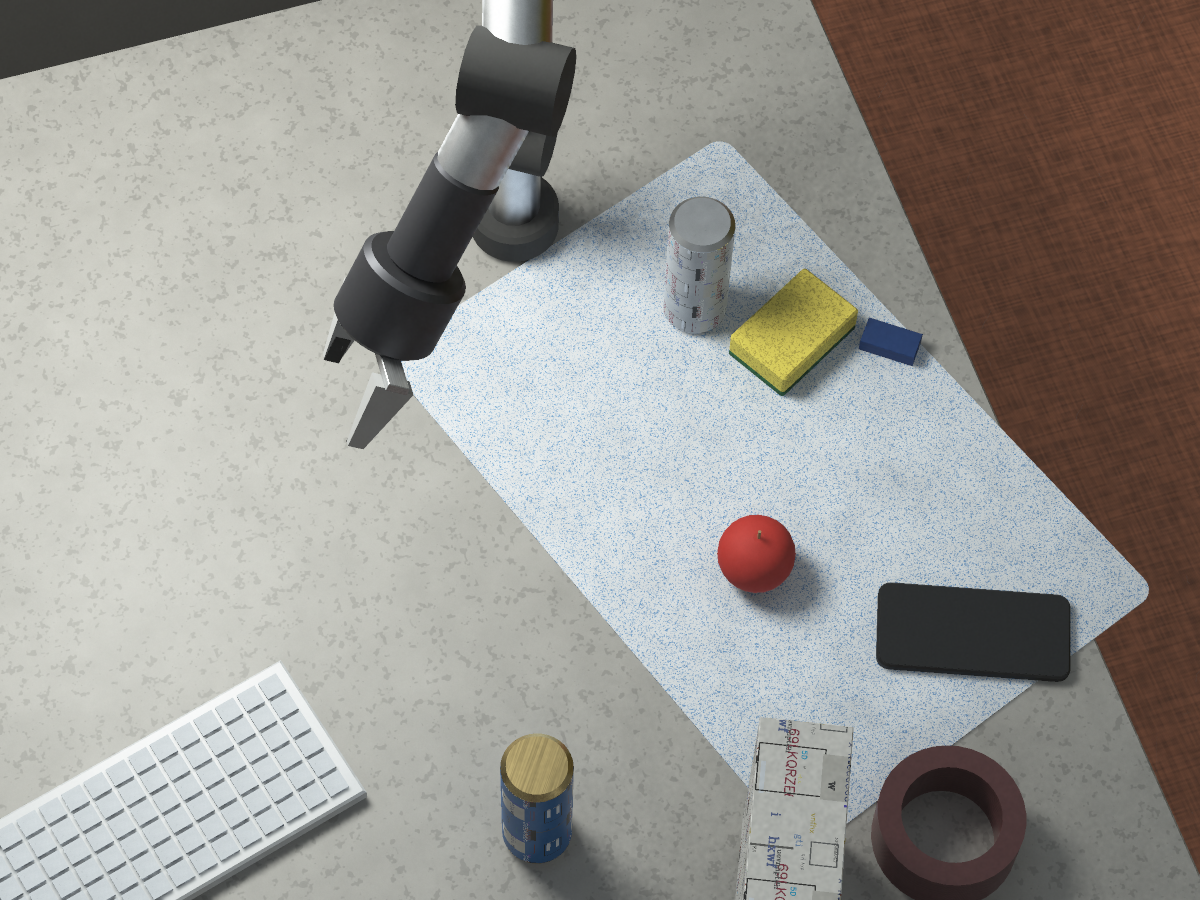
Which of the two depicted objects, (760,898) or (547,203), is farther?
(547,203)

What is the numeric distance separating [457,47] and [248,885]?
788 millimetres

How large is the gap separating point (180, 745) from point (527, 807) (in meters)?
0.298

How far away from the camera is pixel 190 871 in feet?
7.106

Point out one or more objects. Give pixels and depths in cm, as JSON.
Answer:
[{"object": "can", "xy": [698, 264], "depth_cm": 231.5}]

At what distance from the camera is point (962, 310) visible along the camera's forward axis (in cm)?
314.3

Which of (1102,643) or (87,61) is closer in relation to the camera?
(87,61)

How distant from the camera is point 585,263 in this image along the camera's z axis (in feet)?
8.021

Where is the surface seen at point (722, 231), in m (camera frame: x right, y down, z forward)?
(0.097, -0.174, 2.304)

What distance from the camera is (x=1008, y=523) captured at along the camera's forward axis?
2335 millimetres

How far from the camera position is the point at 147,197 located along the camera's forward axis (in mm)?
2470

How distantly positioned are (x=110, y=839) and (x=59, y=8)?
0.735 metres

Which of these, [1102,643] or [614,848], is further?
[1102,643]

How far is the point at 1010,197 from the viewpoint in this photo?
321.4 centimetres

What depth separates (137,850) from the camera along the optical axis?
217.3 centimetres

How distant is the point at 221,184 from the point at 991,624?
2.475 ft

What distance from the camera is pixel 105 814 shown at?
2186mm

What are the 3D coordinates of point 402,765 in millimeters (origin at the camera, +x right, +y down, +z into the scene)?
(-152, 242, 2227)
